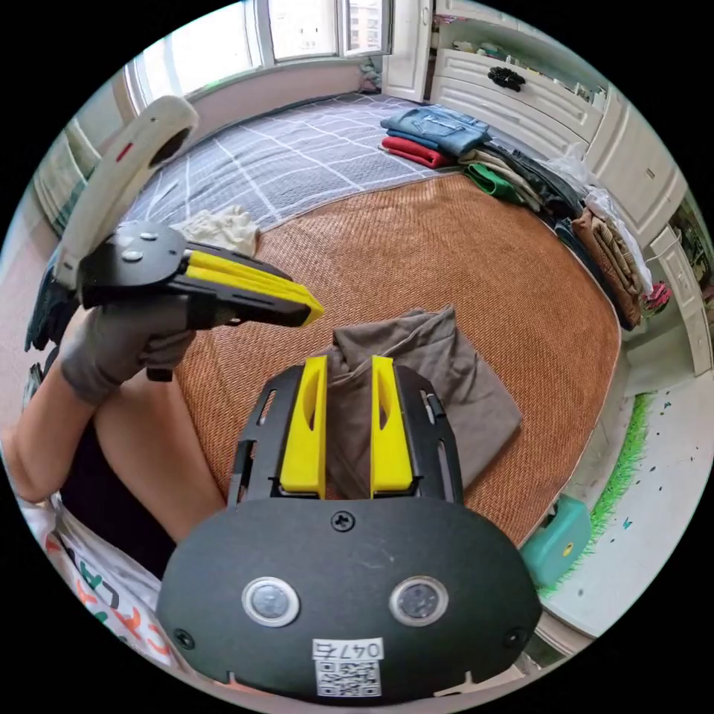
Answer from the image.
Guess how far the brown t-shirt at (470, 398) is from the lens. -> That's 22.9 centimeters.
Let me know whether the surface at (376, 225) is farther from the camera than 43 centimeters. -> no
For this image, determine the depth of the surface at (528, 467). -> 21.0 centimeters from the camera.
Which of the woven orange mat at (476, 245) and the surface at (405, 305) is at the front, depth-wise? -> The surface at (405, 305) is closer.
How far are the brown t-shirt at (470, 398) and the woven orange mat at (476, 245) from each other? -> It comes to 30.0 centimeters.
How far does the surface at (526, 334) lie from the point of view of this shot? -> 27.2 centimeters, roughly.
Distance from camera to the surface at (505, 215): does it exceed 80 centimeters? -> no
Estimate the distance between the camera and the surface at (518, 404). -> That's 23.5 centimeters.
